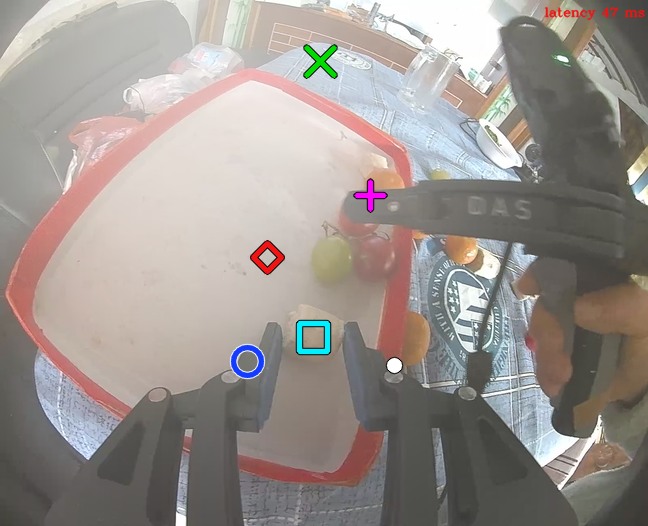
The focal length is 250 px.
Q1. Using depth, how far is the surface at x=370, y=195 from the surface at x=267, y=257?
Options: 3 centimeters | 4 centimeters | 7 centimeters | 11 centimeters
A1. 7 centimeters

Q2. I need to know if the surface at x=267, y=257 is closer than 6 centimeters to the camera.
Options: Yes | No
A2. No

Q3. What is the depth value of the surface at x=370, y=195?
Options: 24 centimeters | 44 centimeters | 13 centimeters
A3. 13 centimeters

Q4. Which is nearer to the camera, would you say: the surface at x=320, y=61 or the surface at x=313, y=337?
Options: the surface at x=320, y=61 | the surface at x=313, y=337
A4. the surface at x=313, y=337

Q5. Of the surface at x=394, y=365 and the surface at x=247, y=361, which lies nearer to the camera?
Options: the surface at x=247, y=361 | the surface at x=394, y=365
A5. the surface at x=247, y=361

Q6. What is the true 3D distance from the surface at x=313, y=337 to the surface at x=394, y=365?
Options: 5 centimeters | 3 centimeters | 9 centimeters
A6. 5 centimeters

